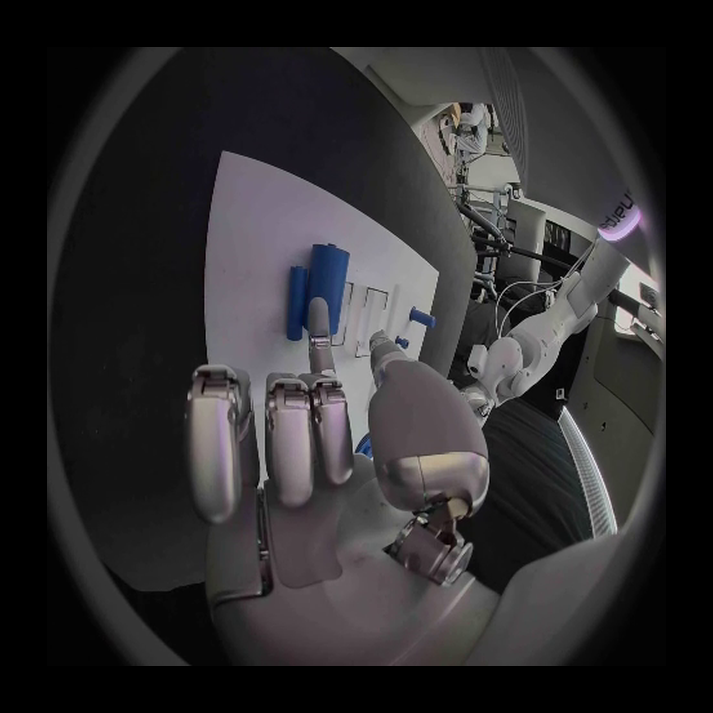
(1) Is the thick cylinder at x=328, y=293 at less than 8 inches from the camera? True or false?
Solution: true
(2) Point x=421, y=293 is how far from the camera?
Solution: about 11.8 inches
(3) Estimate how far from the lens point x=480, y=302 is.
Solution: about 44.2 inches
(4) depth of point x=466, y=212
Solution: about 24.1 inches
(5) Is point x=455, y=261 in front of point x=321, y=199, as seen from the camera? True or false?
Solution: false
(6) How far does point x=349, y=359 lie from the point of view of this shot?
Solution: about 8.8 inches
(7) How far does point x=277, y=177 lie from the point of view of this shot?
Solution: about 3.9 inches
